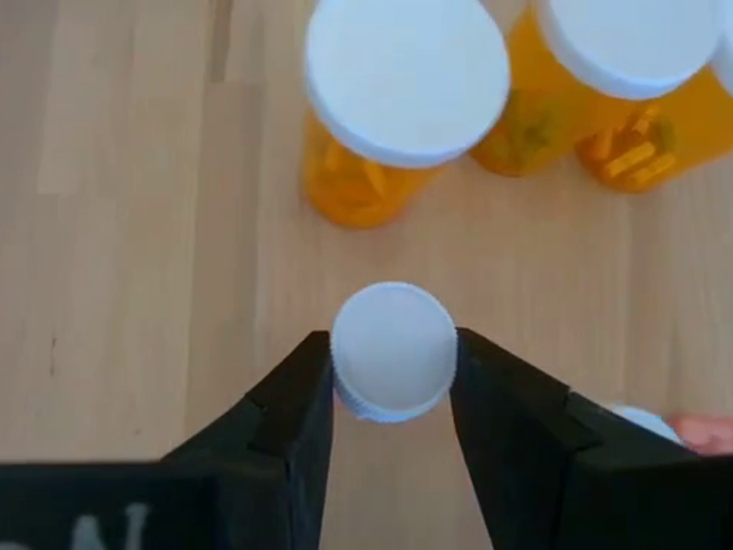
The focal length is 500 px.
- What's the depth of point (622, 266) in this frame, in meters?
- 0.183 m, roughly.
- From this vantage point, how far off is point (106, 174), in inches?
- Approximately 11.4 in.
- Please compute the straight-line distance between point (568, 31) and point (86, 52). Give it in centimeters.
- Approximately 30.1 cm.
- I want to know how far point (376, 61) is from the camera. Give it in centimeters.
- Roughly 10.6 cm from the viewpoint.
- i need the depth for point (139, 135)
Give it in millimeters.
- Depth: 299 mm.
